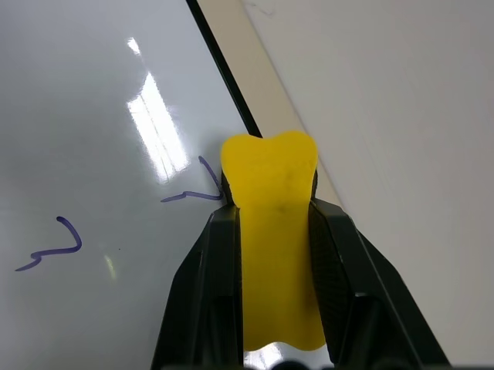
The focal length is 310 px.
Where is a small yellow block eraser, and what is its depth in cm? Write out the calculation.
Position in the image: (272, 231)
Edge pixels: (268, 137), (276, 340)
Apparent span = √((276 − 268)² + (340 − 137)²) = 203 px
Actual span ≈ 6.3 cm
Distance = focal length × actual span / apparent span = 310 × 6.3 / 203 = 9.6 cm
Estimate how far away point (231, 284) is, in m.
0.063
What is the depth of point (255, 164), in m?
0.099
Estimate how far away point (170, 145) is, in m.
0.113
